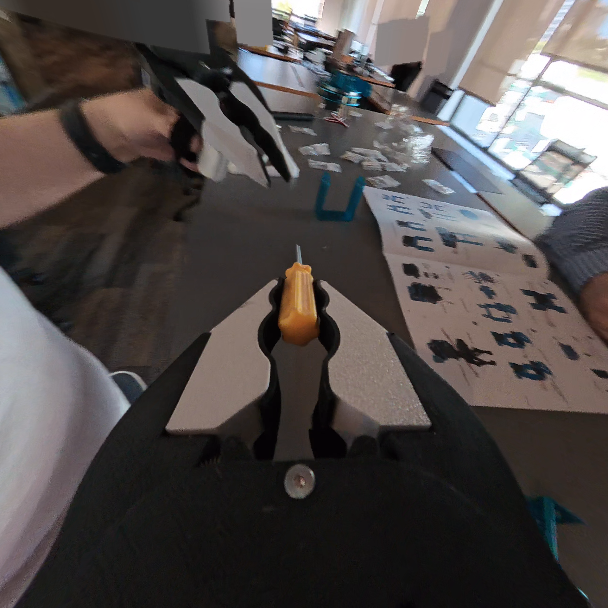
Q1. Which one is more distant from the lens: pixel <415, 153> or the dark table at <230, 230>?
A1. pixel <415, 153>

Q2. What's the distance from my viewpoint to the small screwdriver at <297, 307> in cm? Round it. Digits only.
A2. 10

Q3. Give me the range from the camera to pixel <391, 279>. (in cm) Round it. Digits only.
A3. 33

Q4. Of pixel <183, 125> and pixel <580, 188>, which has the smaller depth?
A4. pixel <183, 125>

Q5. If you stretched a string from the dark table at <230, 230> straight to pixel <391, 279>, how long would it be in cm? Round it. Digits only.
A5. 22

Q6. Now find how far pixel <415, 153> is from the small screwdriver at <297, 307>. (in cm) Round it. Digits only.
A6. 73

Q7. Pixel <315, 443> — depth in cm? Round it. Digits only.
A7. 19

